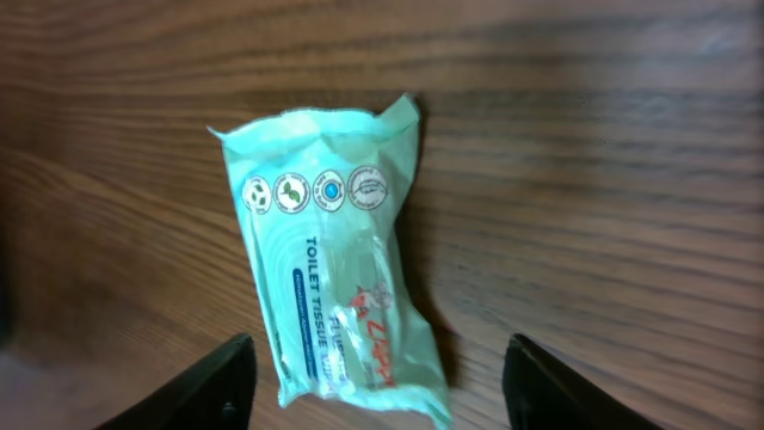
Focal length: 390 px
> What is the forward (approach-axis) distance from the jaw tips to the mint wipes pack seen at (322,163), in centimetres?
5.7cm
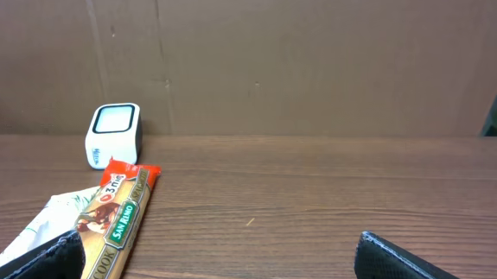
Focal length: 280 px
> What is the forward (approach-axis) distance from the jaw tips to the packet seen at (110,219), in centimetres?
19.3cm
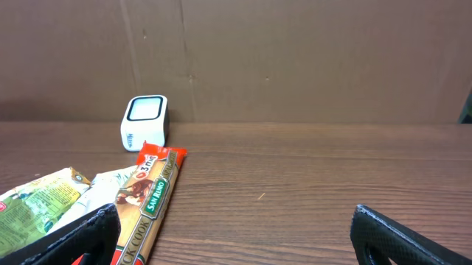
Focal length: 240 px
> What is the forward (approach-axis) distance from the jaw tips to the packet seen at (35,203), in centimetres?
14.5cm
